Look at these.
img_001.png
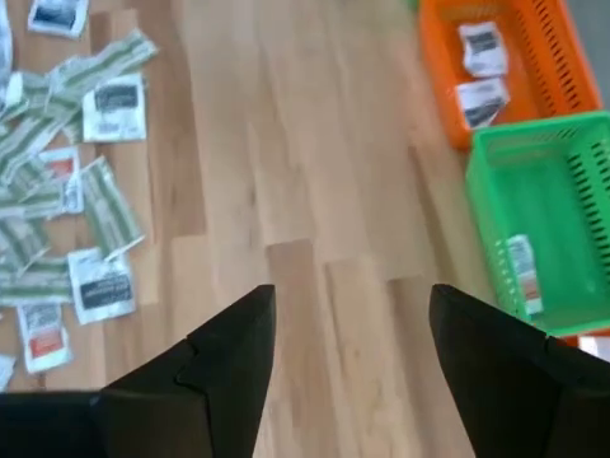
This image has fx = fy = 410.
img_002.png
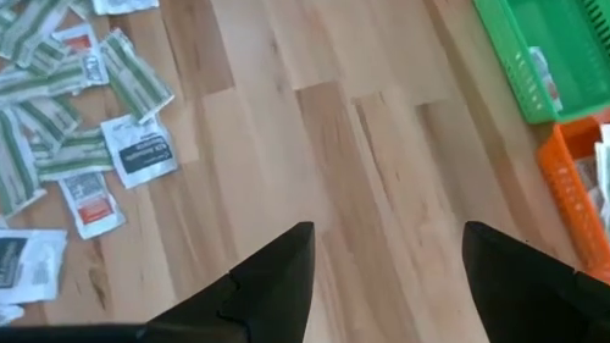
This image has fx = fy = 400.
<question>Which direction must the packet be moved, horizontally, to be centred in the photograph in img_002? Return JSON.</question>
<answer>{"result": "right"}</answer>
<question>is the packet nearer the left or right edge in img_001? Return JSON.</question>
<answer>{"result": "left"}</answer>
